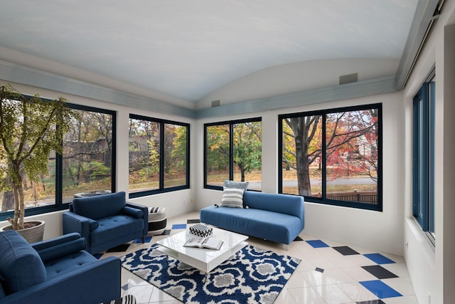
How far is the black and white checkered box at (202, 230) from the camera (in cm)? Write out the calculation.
Edge pixels: (188, 228), (212, 231)
Real size ≈ 33.0 cm
Apparent size = √((212 - 188)² + (231 - 228)²) = 24 px
Focal length ≈ 220 px
Depth = focal length · real size / apparent size = 220 · 33.0 / 24 = 302.5 cm
